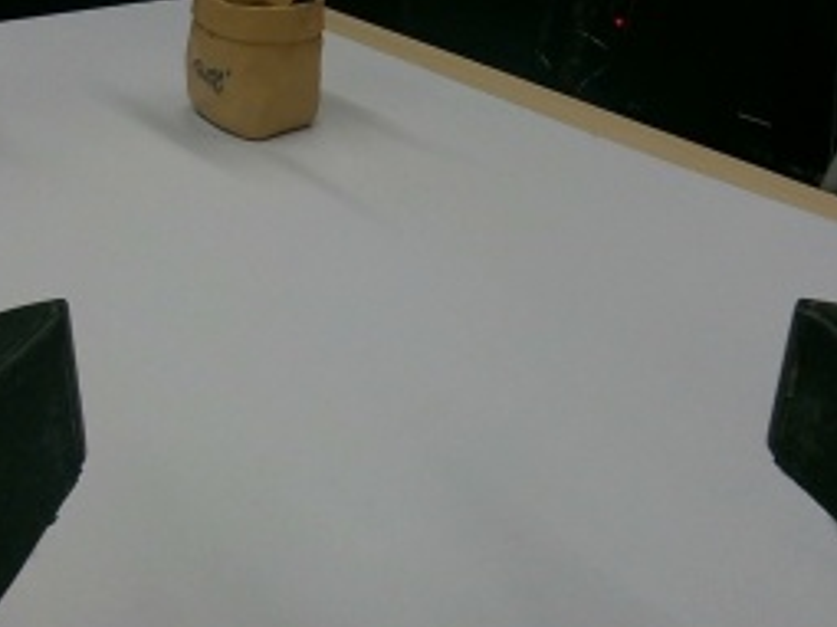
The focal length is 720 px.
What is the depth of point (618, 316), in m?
0.301
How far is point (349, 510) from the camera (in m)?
0.213
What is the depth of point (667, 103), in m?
1.889
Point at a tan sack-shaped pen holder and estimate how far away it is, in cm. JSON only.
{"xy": [254, 34], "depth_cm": 37.9}
